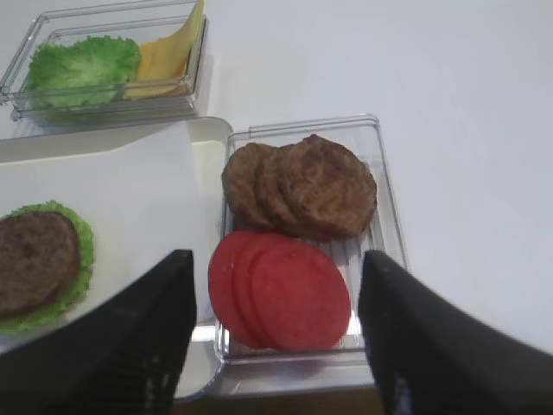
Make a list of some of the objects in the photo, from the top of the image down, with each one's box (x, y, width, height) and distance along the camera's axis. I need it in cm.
clear plastic tray: [0, 0, 208, 127], 49.7 cm
yellow cheese slice: [125, 0, 79, 99], 46.1 cm
green lettuce leaf: [27, 35, 114, 73], 47.7 cm
clear plastic tray: [215, 116, 192, 248], 37.1 cm
white cutting board: [0, 123, 211, 205], 40.1 cm
brown burger patty: [280, 135, 96, 104], 33.9 cm
brown burger patty: [255, 144, 72, 96], 32.5 cm
brown burger patty: [221, 144, 54, 86], 33.3 cm
green lettuce leaf: [0, 201, 94, 133], 32.9 cm
brown burger patty: [0, 212, 80, 107], 33.5 cm
red tomato slice: [208, 231, 60, 117], 29.4 cm
red tomato slice: [233, 233, 59, 114], 31.1 cm
red tomato slice: [251, 240, 100, 111], 29.9 cm

